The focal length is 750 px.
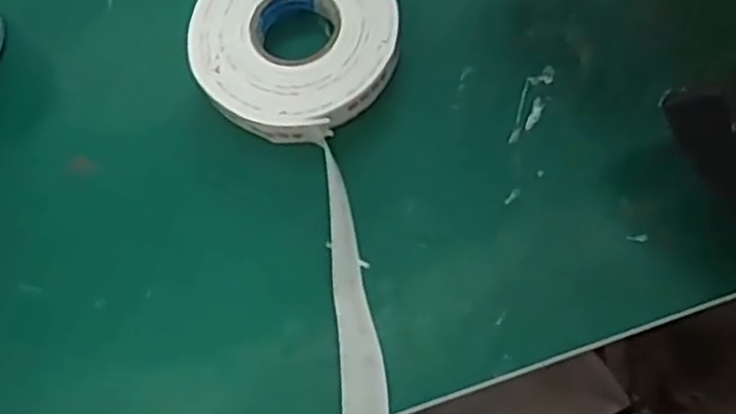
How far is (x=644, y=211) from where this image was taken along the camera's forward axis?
0.33m

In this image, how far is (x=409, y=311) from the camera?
32.8cm

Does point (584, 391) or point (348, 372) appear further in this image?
point (584, 391)

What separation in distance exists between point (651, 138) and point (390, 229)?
0.403 ft

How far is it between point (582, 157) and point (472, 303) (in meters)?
0.08

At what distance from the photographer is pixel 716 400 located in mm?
801

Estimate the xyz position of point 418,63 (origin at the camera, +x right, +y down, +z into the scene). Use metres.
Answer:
(0.025, -0.070, 0.363)

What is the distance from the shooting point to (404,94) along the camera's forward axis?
1.175 ft

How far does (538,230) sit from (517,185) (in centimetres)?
2.2

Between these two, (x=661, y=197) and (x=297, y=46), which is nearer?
(x=661, y=197)

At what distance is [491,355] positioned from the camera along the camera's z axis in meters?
0.32

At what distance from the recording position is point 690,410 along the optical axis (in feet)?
2.63

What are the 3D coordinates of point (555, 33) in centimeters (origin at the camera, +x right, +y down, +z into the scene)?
(9.1, -8.4, 36.4)

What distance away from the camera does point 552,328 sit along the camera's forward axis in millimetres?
325

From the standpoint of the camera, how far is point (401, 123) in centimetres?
35.4

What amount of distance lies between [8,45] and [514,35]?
26.0cm

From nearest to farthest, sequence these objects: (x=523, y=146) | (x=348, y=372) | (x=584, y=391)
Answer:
(x=348, y=372), (x=523, y=146), (x=584, y=391)

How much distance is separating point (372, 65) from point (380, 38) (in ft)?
0.05

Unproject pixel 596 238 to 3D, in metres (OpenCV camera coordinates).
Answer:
(0.099, 0.013, 0.331)

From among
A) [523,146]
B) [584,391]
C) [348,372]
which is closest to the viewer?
[348,372]

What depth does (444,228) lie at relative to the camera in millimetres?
337

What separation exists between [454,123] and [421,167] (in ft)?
0.09
